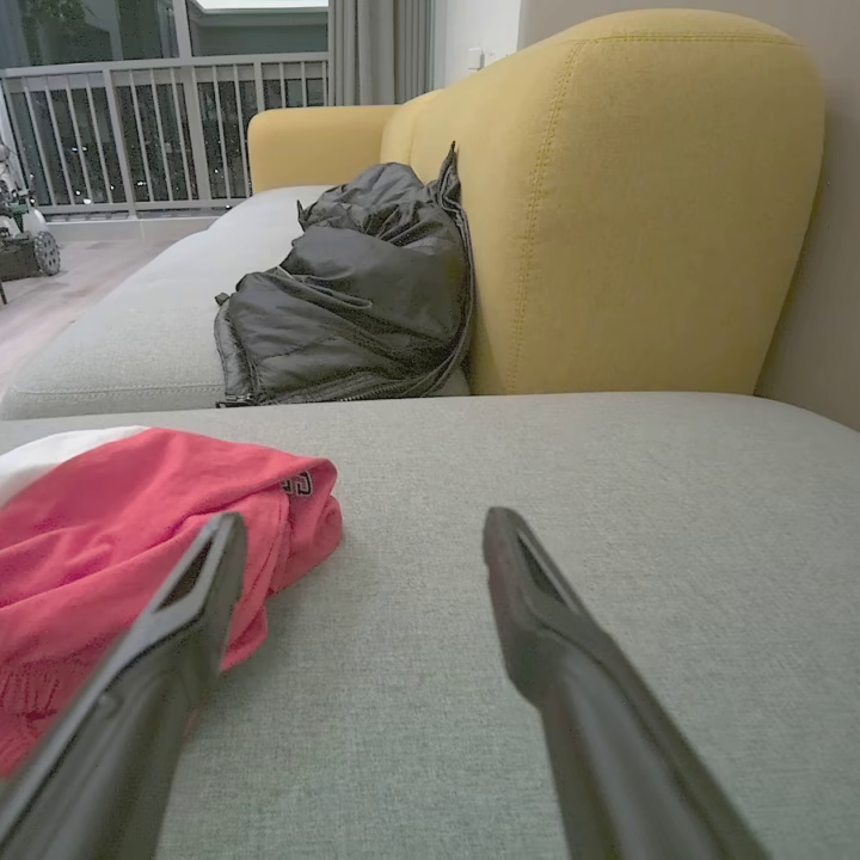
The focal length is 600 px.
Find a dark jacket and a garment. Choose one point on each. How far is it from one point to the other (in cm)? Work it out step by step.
Dark jacket: at (339, 324), depth ≈ 62.6 cm
Garment: at (32, 563), depth ≈ 21.8 cm
Offset in the image plane ≈ 19.0 cm
Depth offset = 62.6 - 21.8 = 40.8 cm
Distance = √(offset in the image plane² + depth offset²) = √(19.0² + 40.8²) = 45.0 cm
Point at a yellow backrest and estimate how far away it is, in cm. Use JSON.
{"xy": [637, 129], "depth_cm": 53.2}
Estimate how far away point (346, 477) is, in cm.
37.6
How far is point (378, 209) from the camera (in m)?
0.787
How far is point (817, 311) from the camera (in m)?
0.574
